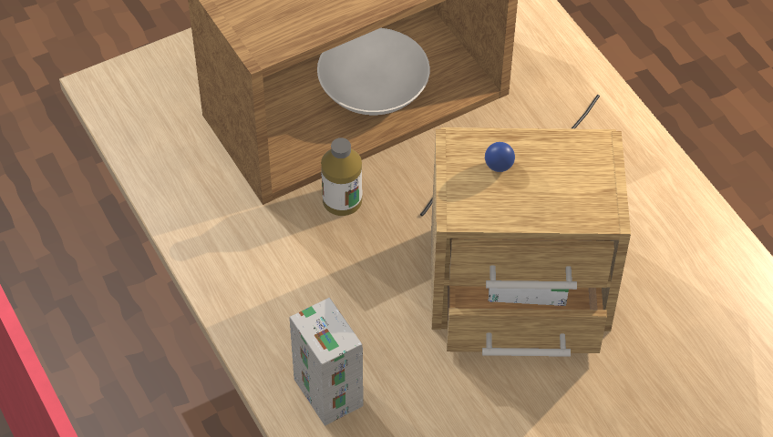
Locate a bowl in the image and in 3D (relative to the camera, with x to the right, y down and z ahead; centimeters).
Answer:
(375,72), at (-1.9, -24.2, 282.0)

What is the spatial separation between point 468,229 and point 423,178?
378mm

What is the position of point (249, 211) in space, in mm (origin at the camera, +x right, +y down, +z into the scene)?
(-215, -11, 2675)

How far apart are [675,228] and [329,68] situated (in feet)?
2.026

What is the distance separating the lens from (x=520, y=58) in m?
2.869

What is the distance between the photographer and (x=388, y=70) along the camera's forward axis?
2821 mm

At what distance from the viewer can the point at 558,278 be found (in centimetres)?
241.3

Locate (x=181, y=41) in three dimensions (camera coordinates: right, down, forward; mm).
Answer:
(-347, -301, 2889)

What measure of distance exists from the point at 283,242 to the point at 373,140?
23.5 cm

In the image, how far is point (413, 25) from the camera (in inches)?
113.72

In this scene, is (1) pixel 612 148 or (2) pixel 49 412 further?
(1) pixel 612 148

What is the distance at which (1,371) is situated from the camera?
108.19 inches

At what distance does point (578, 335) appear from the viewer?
8.084ft

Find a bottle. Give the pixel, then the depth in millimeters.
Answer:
(341,178), 2595 millimeters

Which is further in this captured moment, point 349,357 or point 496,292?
point 496,292

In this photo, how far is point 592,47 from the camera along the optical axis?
288.5 cm

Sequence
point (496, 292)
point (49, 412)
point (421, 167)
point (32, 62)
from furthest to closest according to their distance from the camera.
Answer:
point (32, 62) > point (421, 167) > point (496, 292) > point (49, 412)

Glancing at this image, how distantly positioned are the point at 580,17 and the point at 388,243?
4.490 ft

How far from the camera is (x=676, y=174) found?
2.723 meters
